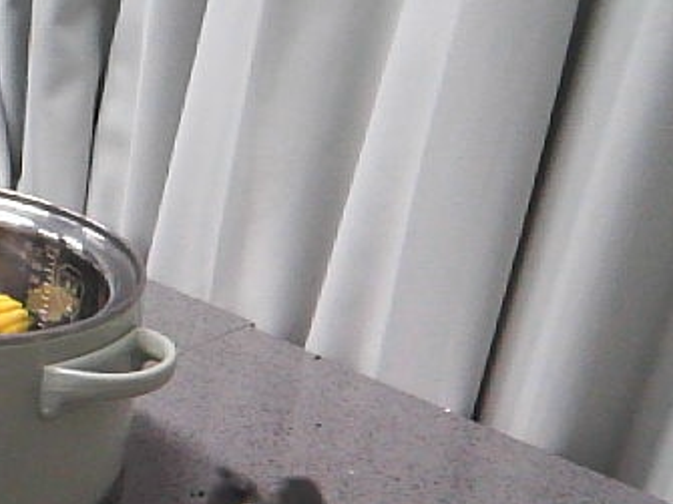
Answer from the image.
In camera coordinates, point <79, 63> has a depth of 90.2 cm.
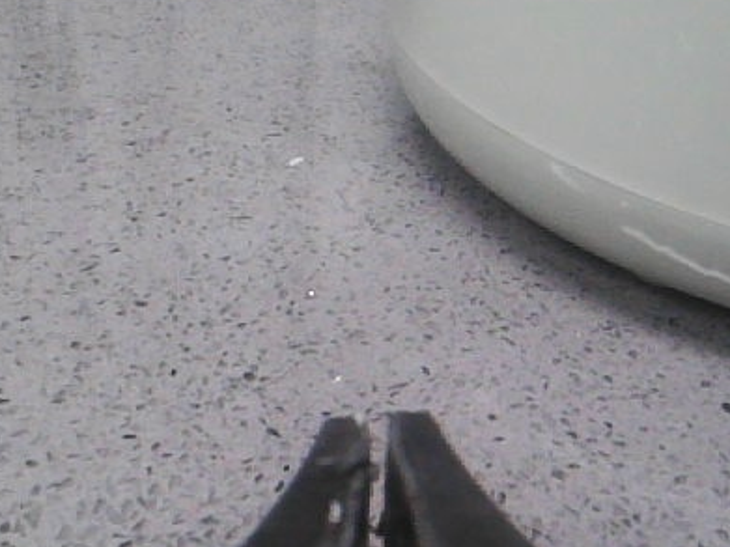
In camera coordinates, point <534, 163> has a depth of 21.7 cm.
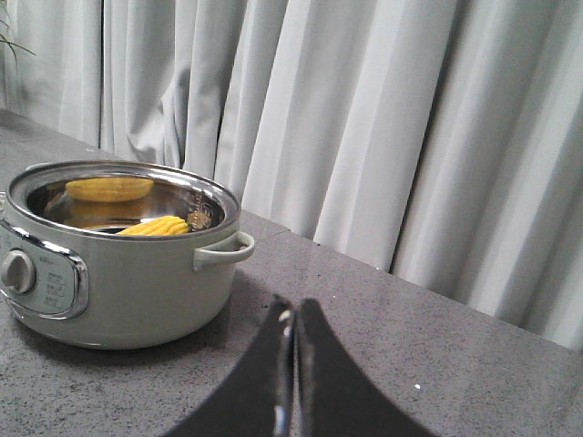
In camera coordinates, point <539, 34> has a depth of 60.8 cm.
